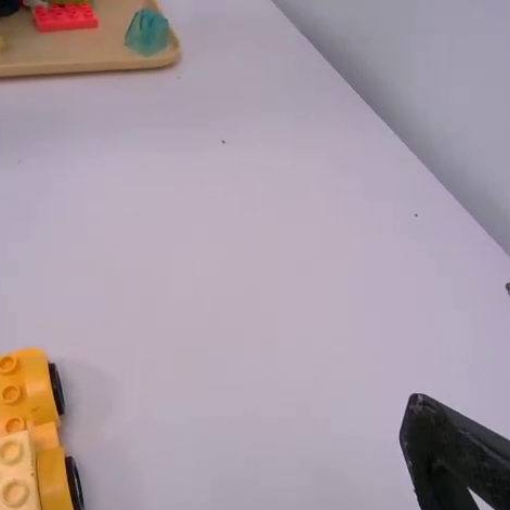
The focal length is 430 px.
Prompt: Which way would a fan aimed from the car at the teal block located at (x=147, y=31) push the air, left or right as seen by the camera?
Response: right

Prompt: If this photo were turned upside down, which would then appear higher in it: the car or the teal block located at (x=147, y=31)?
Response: the car

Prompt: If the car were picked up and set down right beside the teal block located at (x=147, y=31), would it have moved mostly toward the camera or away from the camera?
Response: away from the camera

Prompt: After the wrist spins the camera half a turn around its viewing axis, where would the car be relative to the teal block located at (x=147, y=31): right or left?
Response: right

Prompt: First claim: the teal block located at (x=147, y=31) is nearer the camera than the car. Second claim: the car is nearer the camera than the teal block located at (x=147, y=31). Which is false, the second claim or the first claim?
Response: the first claim

